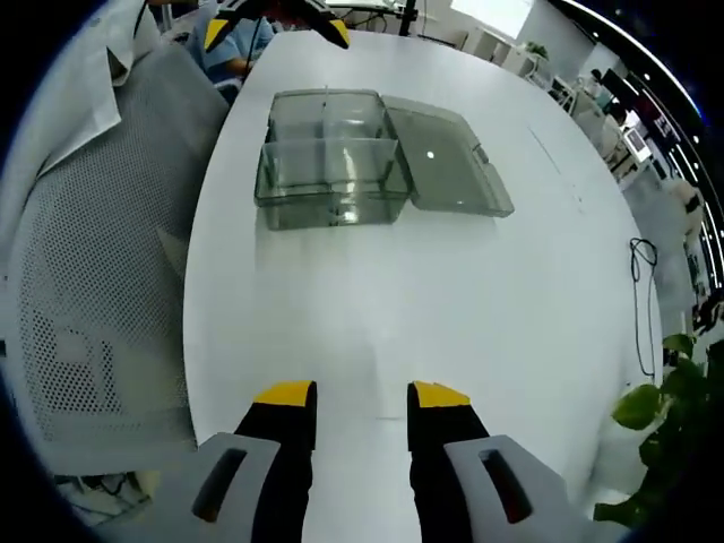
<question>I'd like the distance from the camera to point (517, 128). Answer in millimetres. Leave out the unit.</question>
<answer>337</answer>
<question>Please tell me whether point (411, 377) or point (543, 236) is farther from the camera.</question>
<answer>point (543, 236)</answer>
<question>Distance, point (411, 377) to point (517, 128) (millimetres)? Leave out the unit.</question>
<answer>493</answer>
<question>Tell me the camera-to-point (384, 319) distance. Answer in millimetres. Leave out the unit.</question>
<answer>181</answer>
